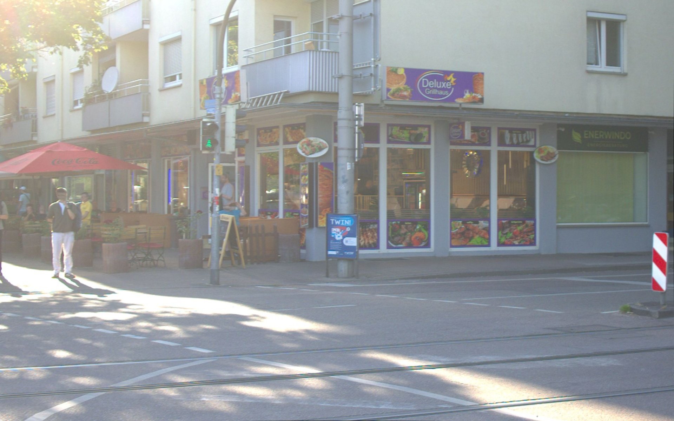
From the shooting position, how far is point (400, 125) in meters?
27.0

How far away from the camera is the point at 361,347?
12624 millimetres

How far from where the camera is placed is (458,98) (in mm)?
25983

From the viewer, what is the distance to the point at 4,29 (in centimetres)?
2398

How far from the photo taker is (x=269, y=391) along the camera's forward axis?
31.8 feet

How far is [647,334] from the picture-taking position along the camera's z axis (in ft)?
45.3

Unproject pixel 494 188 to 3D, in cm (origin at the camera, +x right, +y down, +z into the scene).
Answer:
(413, -45, 3117)

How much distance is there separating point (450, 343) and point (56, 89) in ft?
121

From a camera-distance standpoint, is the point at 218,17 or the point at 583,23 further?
the point at 218,17

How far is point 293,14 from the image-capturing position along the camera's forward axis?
29.2 m

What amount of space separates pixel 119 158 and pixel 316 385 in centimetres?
2566

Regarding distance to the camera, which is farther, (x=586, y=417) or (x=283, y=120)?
(x=283, y=120)

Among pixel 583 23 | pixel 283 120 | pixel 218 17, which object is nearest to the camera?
pixel 283 120

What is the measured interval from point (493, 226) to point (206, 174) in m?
8.34

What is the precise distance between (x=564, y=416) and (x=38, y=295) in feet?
43.5

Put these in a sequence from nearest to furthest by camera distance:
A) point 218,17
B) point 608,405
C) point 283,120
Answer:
point 608,405 < point 283,120 < point 218,17

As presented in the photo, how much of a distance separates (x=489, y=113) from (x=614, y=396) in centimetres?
1723

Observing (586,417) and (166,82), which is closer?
(586,417)

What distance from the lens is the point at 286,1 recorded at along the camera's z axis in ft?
95.5

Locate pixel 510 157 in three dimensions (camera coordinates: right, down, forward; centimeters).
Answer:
(441, -122, 3021)

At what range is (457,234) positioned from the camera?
90.9 feet

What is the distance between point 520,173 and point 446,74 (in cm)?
526

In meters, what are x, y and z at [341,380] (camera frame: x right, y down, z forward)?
(0.05, 1.50, 10.39)
